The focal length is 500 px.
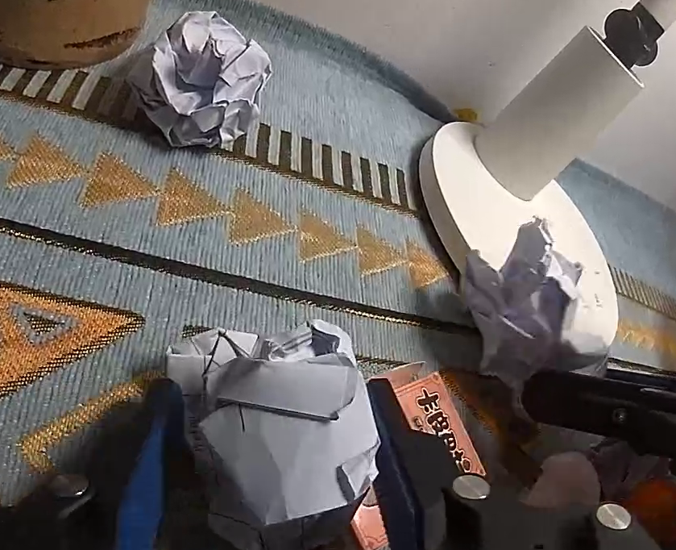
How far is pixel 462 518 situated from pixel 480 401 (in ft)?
0.41

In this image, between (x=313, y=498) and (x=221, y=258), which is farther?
(x=221, y=258)

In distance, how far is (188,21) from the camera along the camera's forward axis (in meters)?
0.16

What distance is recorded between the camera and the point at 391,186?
0.24m

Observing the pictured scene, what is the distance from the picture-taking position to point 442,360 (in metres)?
0.19

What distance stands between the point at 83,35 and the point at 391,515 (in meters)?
0.19

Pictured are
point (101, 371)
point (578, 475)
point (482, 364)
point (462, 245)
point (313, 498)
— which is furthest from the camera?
point (462, 245)

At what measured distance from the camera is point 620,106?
8.69 inches

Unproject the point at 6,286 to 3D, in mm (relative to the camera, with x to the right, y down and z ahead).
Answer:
(-92, 4, 116)

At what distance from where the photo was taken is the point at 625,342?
0.30 m

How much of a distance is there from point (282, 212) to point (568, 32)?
0.23m

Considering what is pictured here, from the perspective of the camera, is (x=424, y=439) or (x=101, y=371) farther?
(x=101, y=371)

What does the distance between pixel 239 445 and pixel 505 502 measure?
48 mm

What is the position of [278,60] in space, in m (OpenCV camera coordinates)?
(-0.030, -0.116, 0.248)

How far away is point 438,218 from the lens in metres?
0.23

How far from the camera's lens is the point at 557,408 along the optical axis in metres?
0.16

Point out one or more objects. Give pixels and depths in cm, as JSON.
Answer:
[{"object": "crumpled paper ball", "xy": [280, 443], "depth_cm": 8.5}, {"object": "pink snack box", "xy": [442, 443], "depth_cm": 9.3}]

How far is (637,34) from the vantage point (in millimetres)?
194
